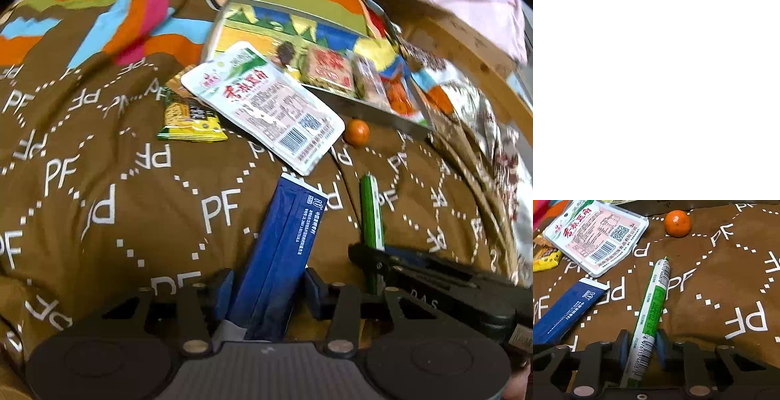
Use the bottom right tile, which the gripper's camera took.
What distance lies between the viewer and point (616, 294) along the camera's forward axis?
190mm

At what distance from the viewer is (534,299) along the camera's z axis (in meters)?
0.207

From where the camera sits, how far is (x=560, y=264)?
0.237 metres

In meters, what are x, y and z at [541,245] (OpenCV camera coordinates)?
(-0.175, -0.082, 0.258)

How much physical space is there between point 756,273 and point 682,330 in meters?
0.082

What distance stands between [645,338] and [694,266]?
8.6 centimetres

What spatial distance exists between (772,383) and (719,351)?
0.101 ft

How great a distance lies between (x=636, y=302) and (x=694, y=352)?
10.3 cm

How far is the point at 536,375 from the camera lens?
0.059m

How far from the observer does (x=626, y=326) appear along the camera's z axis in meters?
0.168

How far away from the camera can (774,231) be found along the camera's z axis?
0.569 feet

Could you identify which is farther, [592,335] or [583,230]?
[583,230]

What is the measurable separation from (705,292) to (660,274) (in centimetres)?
4.3

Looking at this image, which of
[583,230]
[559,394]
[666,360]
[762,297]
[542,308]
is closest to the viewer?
[559,394]

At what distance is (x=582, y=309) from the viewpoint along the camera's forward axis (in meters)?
0.179

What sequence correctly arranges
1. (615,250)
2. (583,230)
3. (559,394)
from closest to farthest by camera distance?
(559,394) → (615,250) → (583,230)

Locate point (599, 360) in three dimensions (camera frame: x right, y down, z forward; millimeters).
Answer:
(-23, 25, 75)

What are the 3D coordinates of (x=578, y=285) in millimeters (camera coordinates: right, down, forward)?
(-82, -15, 198)

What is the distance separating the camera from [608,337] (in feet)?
0.542

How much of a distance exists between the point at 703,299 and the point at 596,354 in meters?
0.098

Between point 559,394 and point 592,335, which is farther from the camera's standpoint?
point 592,335

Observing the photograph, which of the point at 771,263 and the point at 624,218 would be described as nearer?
the point at 771,263

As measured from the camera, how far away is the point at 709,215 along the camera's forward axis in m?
0.231
